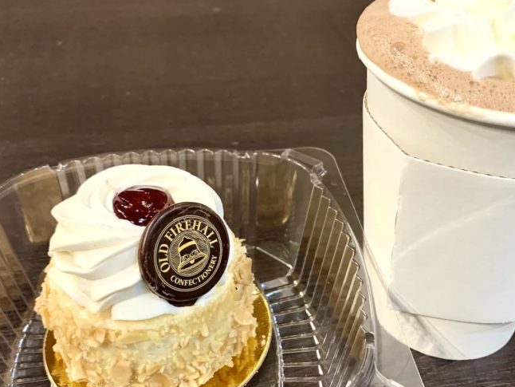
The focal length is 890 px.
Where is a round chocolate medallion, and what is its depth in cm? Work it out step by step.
Position in the image: (183, 252)
Endpoints: (167, 300), (201, 203)
Apparent size = sqrt((201 - 167)^2 + (300 - 203)^2) = 103 px
True size: about 3.3 cm
Depth = focal length * true size / apparent size = 890 * 3.3 / 103 = 28.5 cm
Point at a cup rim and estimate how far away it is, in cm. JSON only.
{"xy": [508, 116], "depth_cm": 24.4}
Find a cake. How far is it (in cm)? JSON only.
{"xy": [146, 284], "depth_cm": 28.3}
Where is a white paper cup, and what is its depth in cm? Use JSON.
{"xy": [474, 213], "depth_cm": 26.9}
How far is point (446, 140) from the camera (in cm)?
25.7
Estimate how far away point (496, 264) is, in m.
0.281
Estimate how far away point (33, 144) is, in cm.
40.2
